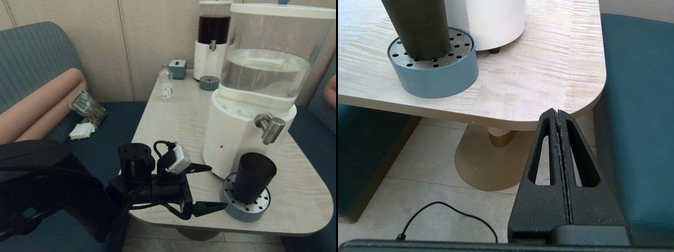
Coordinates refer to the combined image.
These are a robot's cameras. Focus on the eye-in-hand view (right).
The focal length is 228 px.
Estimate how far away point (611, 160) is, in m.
0.721
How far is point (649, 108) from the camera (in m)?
0.773
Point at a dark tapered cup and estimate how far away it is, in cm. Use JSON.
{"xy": [416, 28], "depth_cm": 27.8}
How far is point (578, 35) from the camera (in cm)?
44.4
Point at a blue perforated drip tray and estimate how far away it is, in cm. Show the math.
Pixel: (440, 79)
Edges: (396, 73), (476, 56)
Size in pixels = sqrt((476 - 396)^2 + (73 - 56)^2) = 82 px
Real size: about 11.1 cm
Distance = focal length * real size / size in pixels = 228 * 11.1 / 82 = 30.9 cm
